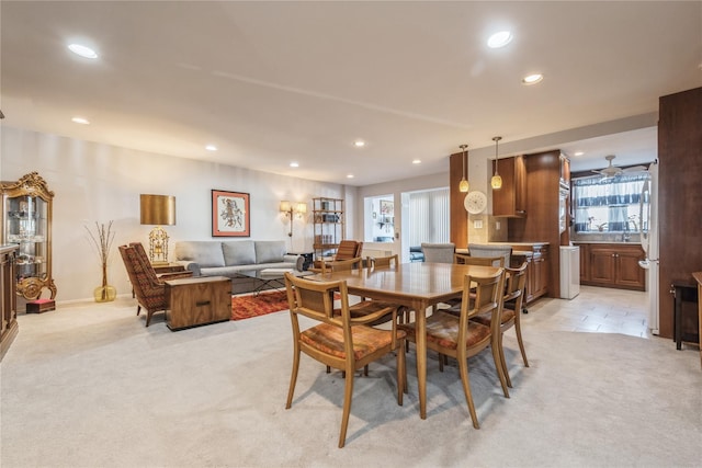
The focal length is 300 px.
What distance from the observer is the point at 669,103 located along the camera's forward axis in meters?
2.90

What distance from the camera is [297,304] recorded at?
1702 millimetres

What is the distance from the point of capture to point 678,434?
1522mm

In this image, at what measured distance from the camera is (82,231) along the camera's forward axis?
4391 millimetres

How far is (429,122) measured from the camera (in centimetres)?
364

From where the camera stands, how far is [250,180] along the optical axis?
20.8 feet

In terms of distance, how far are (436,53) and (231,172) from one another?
486 cm

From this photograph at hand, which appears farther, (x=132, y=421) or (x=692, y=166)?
(x=692, y=166)

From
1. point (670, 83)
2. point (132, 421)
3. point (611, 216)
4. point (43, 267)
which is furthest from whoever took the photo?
point (611, 216)

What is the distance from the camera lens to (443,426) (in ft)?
5.20

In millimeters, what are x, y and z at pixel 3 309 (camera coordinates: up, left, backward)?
(-683, 3135, -2711)

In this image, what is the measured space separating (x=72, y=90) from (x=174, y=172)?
8.20 ft

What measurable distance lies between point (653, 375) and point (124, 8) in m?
4.23

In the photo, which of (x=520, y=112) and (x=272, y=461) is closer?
(x=272, y=461)

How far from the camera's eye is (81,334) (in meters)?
3.03

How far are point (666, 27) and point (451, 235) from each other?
11.3 feet

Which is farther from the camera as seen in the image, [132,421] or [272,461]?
[132,421]

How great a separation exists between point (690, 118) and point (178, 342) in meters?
5.26

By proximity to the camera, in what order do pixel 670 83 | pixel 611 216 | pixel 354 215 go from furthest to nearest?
pixel 354 215 > pixel 611 216 > pixel 670 83

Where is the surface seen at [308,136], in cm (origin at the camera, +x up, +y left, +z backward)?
(136, 59, -418)

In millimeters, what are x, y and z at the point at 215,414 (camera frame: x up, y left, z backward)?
(-1030, 771, -1709)

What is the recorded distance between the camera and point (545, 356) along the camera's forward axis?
2.48 meters

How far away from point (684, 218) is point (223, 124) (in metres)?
4.94
